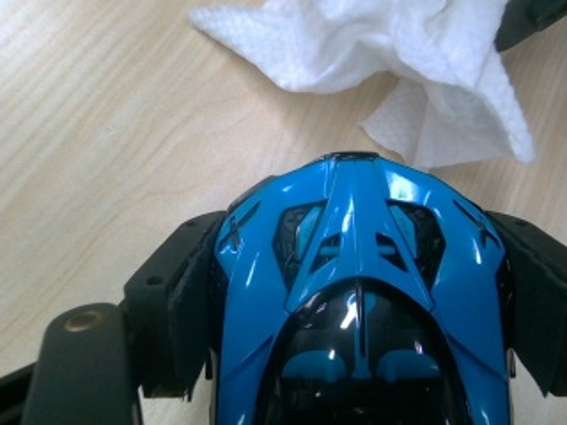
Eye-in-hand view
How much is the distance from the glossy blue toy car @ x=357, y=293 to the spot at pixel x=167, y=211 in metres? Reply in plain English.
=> 0.081 meters or so.
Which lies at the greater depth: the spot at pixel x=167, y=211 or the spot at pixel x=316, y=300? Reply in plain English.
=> That's the spot at pixel x=167, y=211.
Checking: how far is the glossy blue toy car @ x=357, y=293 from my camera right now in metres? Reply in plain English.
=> Depth: 0.073 meters.
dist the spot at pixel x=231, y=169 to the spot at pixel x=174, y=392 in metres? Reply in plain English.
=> Best guess: 0.082 meters.
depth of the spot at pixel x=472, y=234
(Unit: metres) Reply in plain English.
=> Its depth is about 0.075 meters.
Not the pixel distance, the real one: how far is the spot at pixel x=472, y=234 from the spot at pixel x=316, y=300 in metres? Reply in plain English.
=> My estimate is 0.034 meters.
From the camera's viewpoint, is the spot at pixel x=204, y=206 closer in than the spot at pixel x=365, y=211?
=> no
